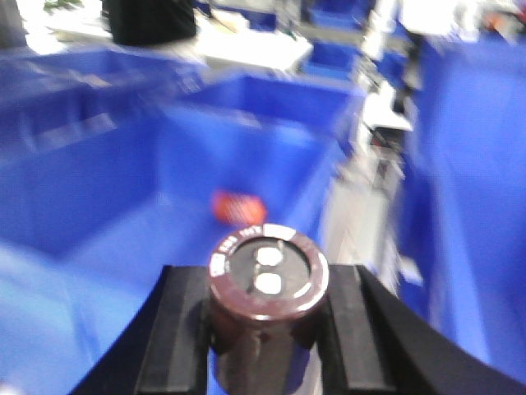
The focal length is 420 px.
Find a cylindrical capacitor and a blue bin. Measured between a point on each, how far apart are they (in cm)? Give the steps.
Cylindrical capacitor: at (269, 271), depth ≈ 10.1 cm
Blue bin: at (107, 206), depth ≈ 60.1 cm
Offset in the image plane ≈ 22.0 cm
Depth offset = 60.1 - 10.1 = 50.0 cm
Distance = √(offset in the image plane² + depth offset²) = √(22.0² + 50.0²) = 54.6 cm
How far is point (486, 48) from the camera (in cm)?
53.0
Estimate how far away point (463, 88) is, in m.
0.53
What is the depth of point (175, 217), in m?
0.67
